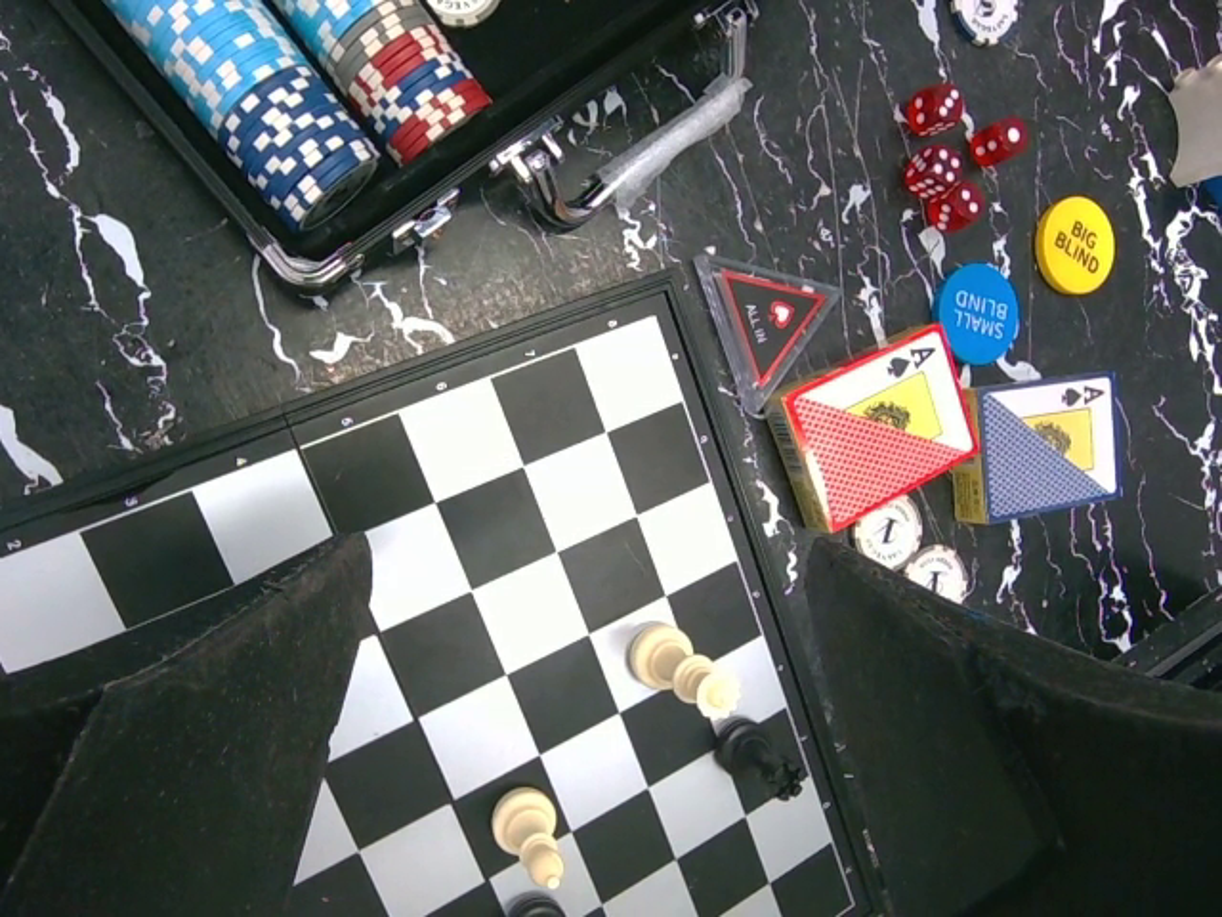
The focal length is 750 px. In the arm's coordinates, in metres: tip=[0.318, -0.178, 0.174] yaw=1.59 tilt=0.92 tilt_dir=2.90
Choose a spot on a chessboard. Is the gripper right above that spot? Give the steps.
Chessboard: pixel (531, 476)
Going straight down, the gripper lands at: (469, 513)
Gap right in the picture ~ 0.022 m
Gap up in the picture ~ 0.014 m
Picture right, in the arm's axes = (cos(yaw), sin(yaw)) = (cos(1.59), sin(1.59)) = (-0.019, 1.000)
Picture up, in the arm's axes = (-sin(yaw), cos(yaw)) = (-1.000, -0.019)
Move = gap right * picture right + gap up * picture up = 0.022 * (-0.019, 1.000) + 0.014 * (-1.000, -0.019) = (-0.014, 0.022) m
New position = tip + move = (0.318, -0.178) + (-0.014, 0.022) = (0.304, -0.156) m
Length of the move = sqrt((-0.014)**2 + 0.022**2) = 0.026 m
Lined up (within 0.02 m)? 0.026 >= 0.02, so no
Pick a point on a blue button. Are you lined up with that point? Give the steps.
Blue button: pixel (978, 300)
Going straight down, the gripper lands at: (469, 513)
Gap right in the picture ~ 0.251 m
Gap up in the picture ~ 0.102 m
Picture right, in the arm's axes = (cos(yaw), sin(yaw)) = (cos(1.59), sin(1.59)) = (-0.019, 1.000)
Picture up, in the arm's axes = (-sin(yaw), cos(yaw)) = (-1.000, -0.019)
Move = gap right * picture right + gap up * picture up = 0.251 * (-0.019, 1.000) + 0.102 * (-1.000, -0.019) = (-0.107, 0.249) m
New position = tip + move = (0.318, -0.178) + (-0.107, 0.249) = (0.211, 0.071) m
Length of the move = sqrt((-0.107)**2 + 0.249**2) = 0.271 m
Lined up (within 0.02 m)? 0.271 >= 0.02, so no
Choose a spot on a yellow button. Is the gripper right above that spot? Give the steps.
Yellow button: pixel (1075, 239)
Going straight down, the gripper lands at: (469, 513)
Gap right in the picture ~ 0.315 m
Gap up in the picture ~ 0.139 m
Picture right, in the arm's axes = (cos(yaw), sin(yaw)) = (cos(1.59), sin(1.59)) = (-0.019, 1.000)
Picture up, in the arm's axes = (-sin(yaw), cos(yaw)) = (-1.000, -0.019)
Move = gap right * picture right + gap up * picture up = 0.315 * (-0.019, 1.000) + 0.139 * (-1.000, -0.019) = (-0.145, 0.312) m
New position = tip + move = (0.318, -0.178) + (-0.145, 0.312) = (0.173, 0.134) m
Length of the move = sqrt((-0.145)**2 + 0.312**2) = 0.344 m
Lined up (within 0.02 m)? 0.344 >= 0.02, so no
